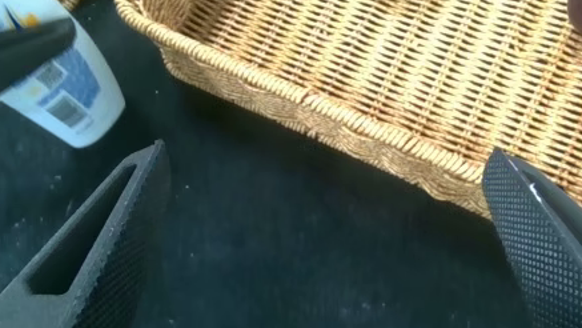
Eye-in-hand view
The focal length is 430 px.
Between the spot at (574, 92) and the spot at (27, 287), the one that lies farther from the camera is the spot at (574, 92).
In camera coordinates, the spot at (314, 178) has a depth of 27.3 cm.
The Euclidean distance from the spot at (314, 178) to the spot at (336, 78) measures 6.7 cm.
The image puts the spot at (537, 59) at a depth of 26.7 cm.
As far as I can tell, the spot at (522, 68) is 26.7 cm from the camera.
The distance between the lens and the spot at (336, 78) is 28.5 cm.
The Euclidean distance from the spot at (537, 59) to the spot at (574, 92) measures 3.0 cm.
